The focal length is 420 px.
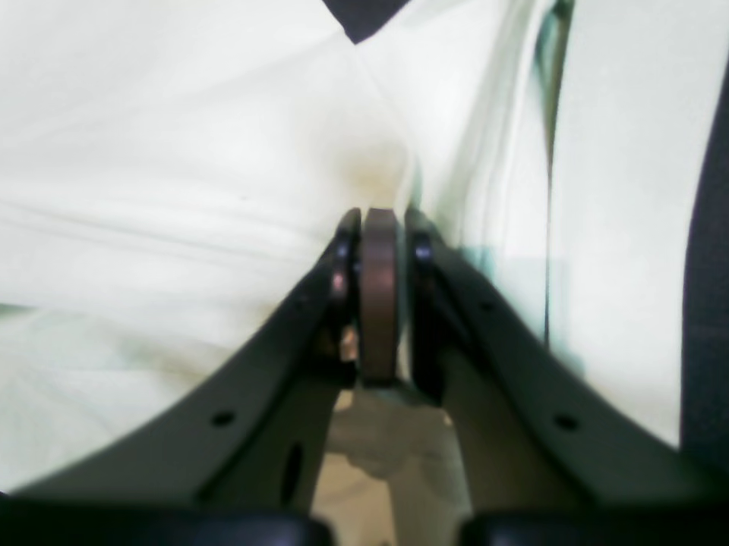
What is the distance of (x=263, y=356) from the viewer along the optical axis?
0.073 meters

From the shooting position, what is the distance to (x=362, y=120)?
12.6cm

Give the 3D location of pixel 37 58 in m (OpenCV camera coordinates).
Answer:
(-0.111, -0.073, 0.149)

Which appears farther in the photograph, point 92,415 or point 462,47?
point 92,415

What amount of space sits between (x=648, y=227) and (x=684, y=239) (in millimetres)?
11

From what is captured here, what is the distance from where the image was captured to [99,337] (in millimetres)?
166

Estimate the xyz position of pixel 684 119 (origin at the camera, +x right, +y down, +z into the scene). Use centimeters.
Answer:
(8.6, -4.1, 10.5)

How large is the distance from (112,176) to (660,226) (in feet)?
0.569

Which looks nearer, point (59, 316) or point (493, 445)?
point (493, 445)

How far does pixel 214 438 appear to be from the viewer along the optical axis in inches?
2.23

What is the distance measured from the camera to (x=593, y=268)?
115mm

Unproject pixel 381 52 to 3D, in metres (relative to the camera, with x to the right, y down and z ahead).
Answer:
(0.005, -0.064, 0.121)

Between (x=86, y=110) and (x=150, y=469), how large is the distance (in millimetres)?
144

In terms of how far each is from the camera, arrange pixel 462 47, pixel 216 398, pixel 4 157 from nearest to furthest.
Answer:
pixel 216 398 → pixel 462 47 → pixel 4 157

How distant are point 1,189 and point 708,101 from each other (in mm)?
234

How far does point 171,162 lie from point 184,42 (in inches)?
1.47

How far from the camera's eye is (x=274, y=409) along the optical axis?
0.206 feet

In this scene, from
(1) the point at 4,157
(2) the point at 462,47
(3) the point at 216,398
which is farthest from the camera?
(1) the point at 4,157

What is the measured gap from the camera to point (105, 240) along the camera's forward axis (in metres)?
0.155

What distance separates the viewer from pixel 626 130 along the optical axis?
0.107 metres

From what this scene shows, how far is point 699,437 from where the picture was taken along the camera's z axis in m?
0.129

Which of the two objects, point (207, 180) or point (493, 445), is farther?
point (207, 180)
